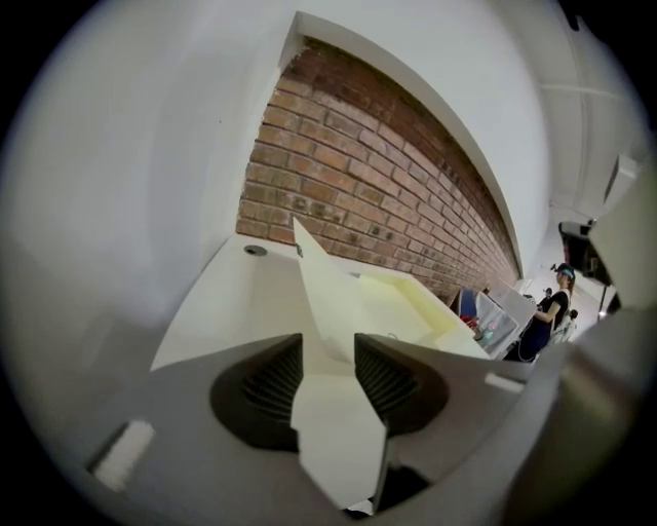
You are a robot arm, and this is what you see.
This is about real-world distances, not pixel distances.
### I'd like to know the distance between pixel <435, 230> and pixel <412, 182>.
316 mm

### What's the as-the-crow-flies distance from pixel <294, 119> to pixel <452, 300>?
1673 mm

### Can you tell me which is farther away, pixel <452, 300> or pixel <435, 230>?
Pixel <452, 300>

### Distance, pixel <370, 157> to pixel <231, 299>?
574 mm

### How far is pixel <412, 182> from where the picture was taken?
555 mm

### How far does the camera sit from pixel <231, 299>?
244 mm

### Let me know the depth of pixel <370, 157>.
470 mm

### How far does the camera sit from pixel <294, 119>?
356 mm

